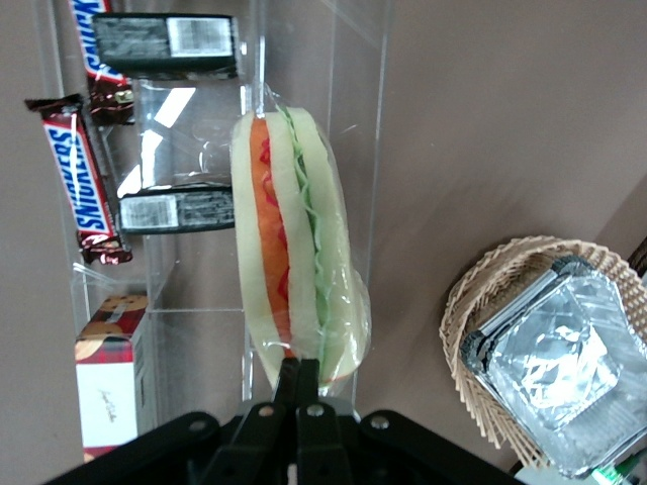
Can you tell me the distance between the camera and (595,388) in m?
0.465

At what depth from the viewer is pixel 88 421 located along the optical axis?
0.981ft

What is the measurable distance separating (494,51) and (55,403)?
582 mm

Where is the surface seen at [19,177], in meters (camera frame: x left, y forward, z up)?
(0.276, 0.345, 0.059)

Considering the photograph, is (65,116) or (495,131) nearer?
(65,116)

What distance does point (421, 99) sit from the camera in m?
0.387

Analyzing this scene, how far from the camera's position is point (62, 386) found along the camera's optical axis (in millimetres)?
404

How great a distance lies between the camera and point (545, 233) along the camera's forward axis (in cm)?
45.4

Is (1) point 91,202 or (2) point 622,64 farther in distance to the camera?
(2) point 622,64

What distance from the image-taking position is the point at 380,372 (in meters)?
0.467

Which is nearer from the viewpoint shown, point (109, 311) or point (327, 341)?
point (327, 341)

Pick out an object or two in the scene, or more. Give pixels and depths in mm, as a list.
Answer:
- sandwich (295, 254): 175 mm

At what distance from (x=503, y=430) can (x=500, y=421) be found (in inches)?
0.48

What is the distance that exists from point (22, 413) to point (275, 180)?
42.0cm

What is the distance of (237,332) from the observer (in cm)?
41.9

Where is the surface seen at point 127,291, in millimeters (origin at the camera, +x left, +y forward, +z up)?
(198, 384, -48)

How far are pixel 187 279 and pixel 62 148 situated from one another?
0.523 feet

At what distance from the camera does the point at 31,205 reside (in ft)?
1.157
